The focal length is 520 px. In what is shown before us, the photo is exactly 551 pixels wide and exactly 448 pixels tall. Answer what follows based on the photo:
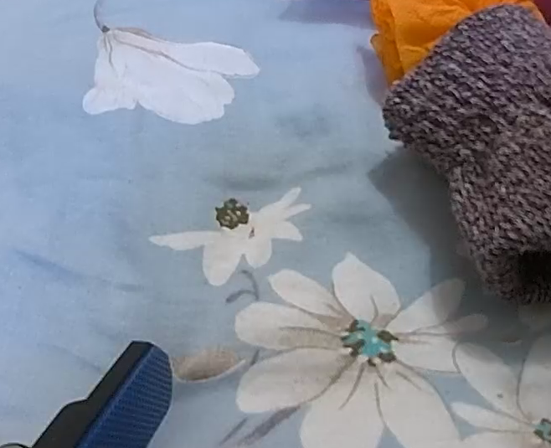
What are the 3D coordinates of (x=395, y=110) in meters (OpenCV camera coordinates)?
(0.030, -0.029, 0.127)

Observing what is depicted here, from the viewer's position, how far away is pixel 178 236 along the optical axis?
0.13 metres

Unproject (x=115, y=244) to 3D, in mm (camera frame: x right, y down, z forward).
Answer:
(-43, 6, 132)

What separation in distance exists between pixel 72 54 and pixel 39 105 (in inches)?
1.16

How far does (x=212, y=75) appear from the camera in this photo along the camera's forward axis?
0.17 m

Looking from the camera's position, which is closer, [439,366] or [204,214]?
[439,366]

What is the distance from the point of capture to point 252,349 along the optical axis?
0.11 m

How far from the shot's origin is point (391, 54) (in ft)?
0.52

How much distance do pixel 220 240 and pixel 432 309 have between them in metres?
0.06

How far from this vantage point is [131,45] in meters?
0.19

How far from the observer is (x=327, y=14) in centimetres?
19.5

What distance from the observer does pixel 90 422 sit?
8.2cm

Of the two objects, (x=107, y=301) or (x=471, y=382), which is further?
(x=107, y=301)

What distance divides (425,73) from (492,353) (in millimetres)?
71

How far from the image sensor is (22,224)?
0.452 feet

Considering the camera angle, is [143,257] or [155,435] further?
[143,257]

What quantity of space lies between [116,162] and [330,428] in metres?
0.10

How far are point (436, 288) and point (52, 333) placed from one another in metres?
0.09

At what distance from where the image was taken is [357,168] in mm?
143

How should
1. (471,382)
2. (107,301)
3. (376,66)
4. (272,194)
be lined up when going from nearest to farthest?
(471,382) → (107,301) → (272,194) → (376,66)

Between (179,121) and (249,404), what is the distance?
93 millimetres

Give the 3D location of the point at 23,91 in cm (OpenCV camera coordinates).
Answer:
(-9.9, -4.9, 17.7)

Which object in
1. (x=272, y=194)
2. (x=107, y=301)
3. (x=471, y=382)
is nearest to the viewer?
(x=471, y=382)
